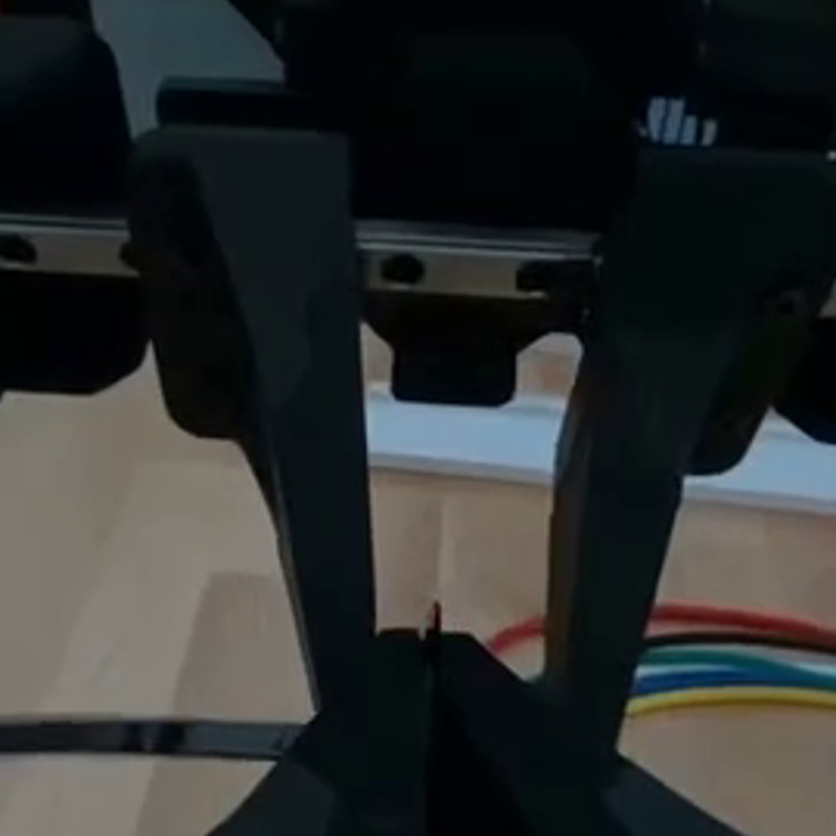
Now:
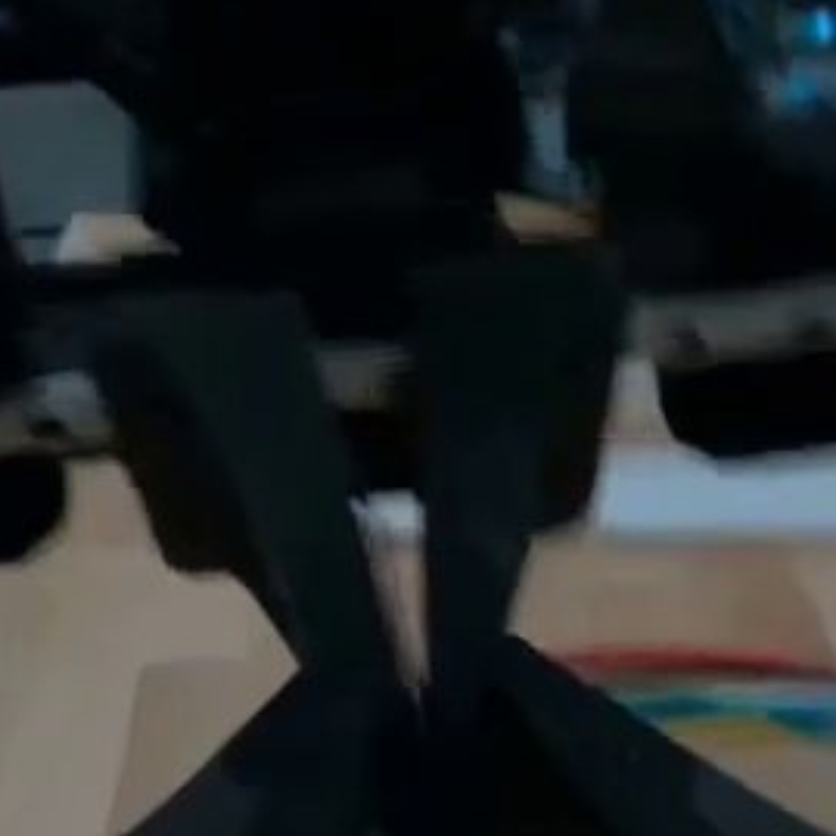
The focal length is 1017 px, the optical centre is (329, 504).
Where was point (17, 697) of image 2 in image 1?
[85, 588]
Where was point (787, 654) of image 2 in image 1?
out of view
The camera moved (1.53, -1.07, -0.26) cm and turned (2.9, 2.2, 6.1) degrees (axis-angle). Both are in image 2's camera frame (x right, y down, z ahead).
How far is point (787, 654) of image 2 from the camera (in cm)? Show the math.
In image 1: out of view, so can't triangulate
Depth ≈ 37.4 cm
